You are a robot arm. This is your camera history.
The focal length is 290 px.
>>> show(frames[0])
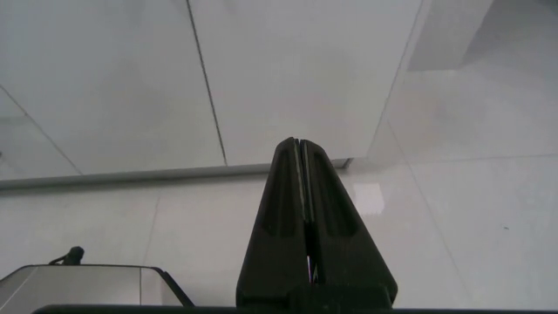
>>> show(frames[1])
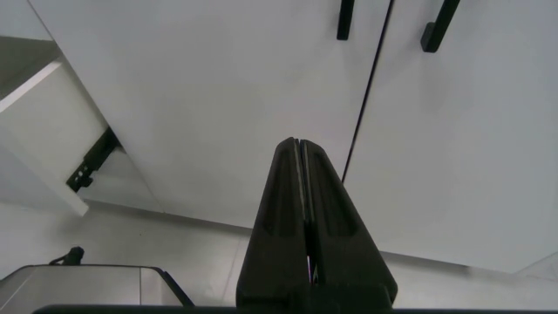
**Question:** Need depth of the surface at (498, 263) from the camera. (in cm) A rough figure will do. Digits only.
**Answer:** 63

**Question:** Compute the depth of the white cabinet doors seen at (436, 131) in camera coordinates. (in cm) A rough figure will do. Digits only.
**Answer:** 40

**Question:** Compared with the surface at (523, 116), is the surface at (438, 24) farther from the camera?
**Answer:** no

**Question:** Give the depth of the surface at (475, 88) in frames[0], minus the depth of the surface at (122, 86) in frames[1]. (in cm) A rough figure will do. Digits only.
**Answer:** 79

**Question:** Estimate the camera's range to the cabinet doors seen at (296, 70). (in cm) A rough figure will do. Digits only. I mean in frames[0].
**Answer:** 58

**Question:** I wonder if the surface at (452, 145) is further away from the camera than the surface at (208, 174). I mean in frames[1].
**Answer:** no

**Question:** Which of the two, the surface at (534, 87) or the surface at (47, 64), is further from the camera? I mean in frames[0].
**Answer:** surface at (534, 87)

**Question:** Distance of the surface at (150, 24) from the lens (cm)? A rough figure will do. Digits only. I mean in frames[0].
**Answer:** 48

